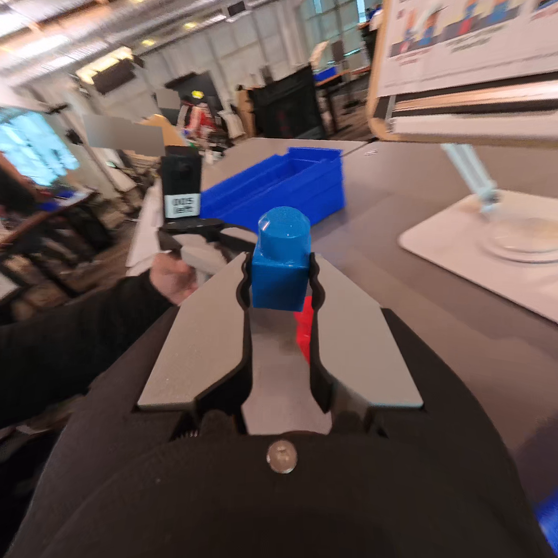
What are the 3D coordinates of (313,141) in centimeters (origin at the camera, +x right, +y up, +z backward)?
(13.2, 54.0, -100.8)

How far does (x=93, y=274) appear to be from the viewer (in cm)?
313.3

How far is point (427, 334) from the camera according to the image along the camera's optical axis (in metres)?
0.240

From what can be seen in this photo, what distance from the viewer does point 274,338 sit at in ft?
0.997

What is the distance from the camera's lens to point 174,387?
0.066 metres

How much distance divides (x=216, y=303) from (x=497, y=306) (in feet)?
0.877

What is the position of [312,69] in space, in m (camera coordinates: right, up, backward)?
(0.214, 1.381, -1.698)

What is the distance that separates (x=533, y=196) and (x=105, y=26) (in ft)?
20.568

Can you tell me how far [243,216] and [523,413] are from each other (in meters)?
0.378

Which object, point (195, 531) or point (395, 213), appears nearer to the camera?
point (195, 531)

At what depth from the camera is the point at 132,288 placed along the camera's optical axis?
0.338m

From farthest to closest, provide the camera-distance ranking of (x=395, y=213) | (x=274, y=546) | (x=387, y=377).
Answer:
(x=395, y=213) > (x=387, y=377) > (x=274, y=546)

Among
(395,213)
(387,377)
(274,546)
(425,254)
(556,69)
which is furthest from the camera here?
(395,213)

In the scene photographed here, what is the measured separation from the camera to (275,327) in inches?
12.49

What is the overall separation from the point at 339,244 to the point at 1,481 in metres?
0.610

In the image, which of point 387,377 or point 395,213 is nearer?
point 387,377

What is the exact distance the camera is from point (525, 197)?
326mm

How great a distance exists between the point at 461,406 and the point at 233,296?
0.076 meters

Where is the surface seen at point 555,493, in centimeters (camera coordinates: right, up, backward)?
(15.5, -12.1, -14.3)

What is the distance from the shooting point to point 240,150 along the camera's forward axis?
1.504 metres

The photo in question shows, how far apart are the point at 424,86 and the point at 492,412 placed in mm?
281

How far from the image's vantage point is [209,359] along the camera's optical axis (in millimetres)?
74

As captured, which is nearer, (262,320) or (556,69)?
(556,69)
